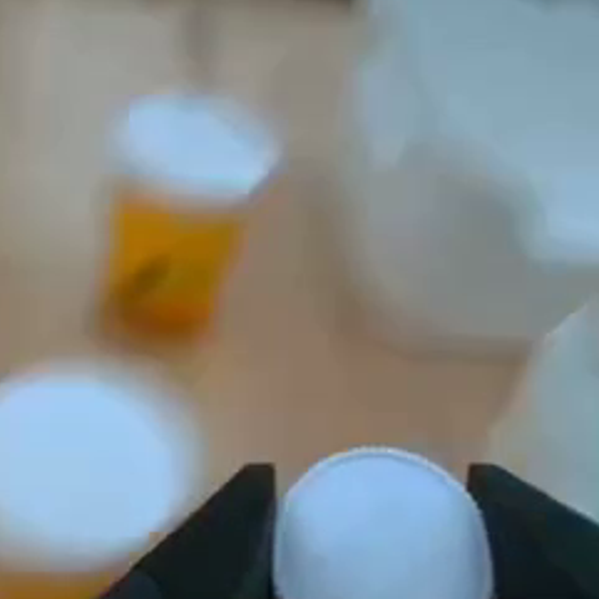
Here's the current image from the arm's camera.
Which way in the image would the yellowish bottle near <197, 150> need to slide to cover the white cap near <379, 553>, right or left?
Right
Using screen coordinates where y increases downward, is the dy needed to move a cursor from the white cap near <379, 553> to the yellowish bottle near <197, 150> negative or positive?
Negative
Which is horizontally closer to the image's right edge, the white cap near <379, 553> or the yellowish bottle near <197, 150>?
The white cap
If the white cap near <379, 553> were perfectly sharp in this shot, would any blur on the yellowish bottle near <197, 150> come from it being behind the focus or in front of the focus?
Behind the focus
